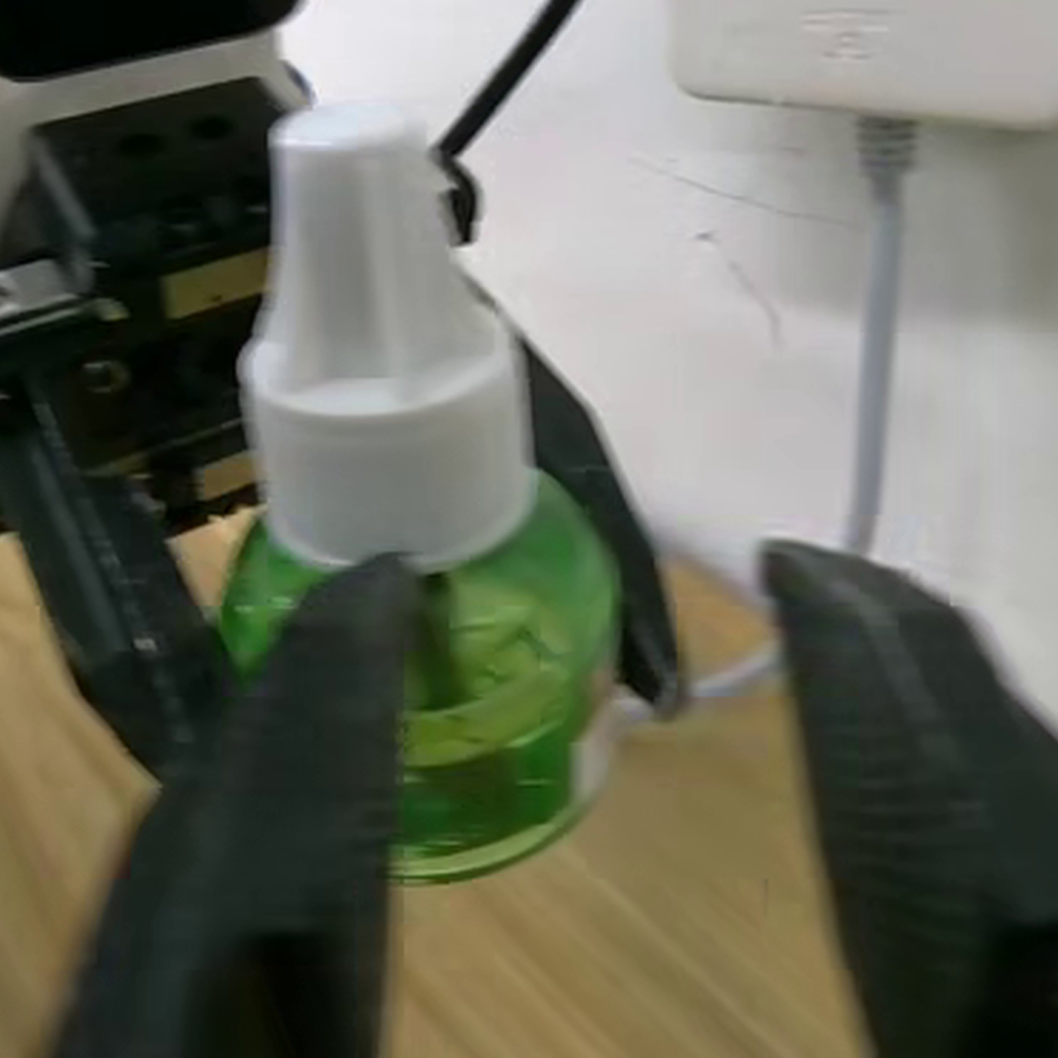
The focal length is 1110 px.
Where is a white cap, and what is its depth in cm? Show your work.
Location: (385, 382)
Edges: (244, 358), (503, 321)
Size in pixels = √((503 - 244)² + (358 - 321)²) = 262 px
Real size ≈ 2.5 cm
Distance = focal length · real size / size in pixels = 1110 · 2.5 / 262 = 10.6 cm
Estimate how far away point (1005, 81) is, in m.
0.193
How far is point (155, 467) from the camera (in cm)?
16.6
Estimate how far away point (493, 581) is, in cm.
11.3
